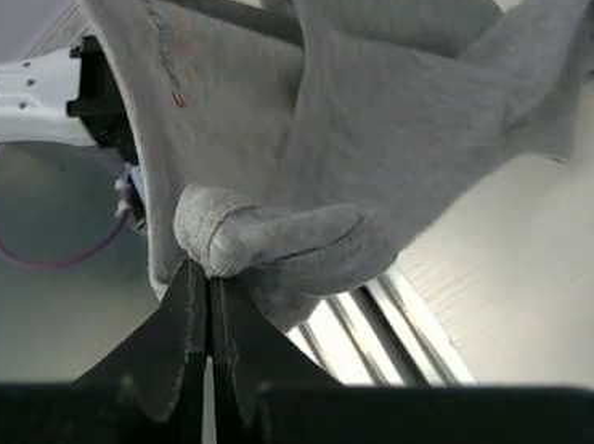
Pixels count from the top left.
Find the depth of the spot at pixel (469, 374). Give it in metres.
0.414 metres

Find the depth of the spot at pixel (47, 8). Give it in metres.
0.721 metres

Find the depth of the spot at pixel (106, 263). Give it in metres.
0.596 metres

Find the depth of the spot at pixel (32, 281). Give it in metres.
0.646 metres

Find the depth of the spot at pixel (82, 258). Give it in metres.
0.614 metres

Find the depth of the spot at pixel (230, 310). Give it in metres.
0.108 metres

